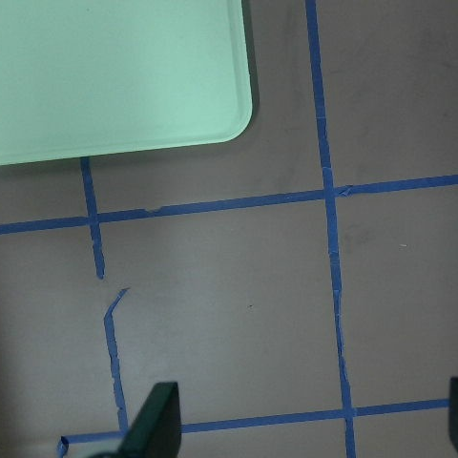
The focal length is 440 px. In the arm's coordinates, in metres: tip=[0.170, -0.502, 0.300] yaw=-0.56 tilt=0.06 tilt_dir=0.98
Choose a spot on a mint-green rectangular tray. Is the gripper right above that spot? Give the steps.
Mint-green rectangular tray: at (76, 76)
Going straight down, the gripper lands at: (292, 272)
Offset right in the picture ≈ -0.210 m
Offset up in the picture ≈ 0.201 m
Picture right, in the arm's axes = (cos(yaw), sin(yaw)) = (cos(-0.56), sin(-0.56)) = (0.847, -0.531)
Picture up, in the arm's axes = (-sin(yaw), cos(yaw)) = (0.531, 0.847)
Move = offset right × picture right + offset up × picture up = -0.210 × (0.847, -0.531) + 0.201 × (0.531, 0.847) = (-0.071, 0.282) m
Target = tip + move = (0.170, -0.502) + (-0.071, 0.282) = (0.099, -0.220) m
Distance to move = √((-0.071)² + 0.282²) = 0.291 m
Lined up (within 0.02 m)? 0.291 ≥ 0.02, so no
